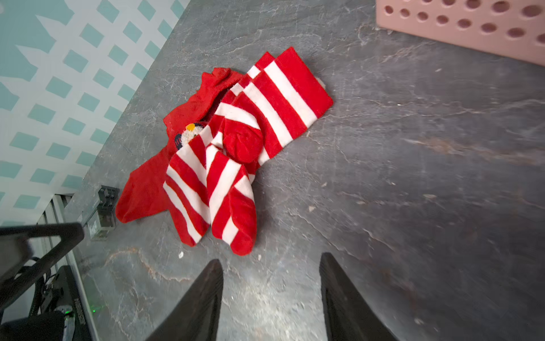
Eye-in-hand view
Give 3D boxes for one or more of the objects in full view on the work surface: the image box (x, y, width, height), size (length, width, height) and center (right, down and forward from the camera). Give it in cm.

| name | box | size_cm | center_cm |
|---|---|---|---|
| red white striped cloth | [164, 47, 169, 208] | [22.3, 11.7, 4.4] | [-3.3, -1.6, 20.7] |

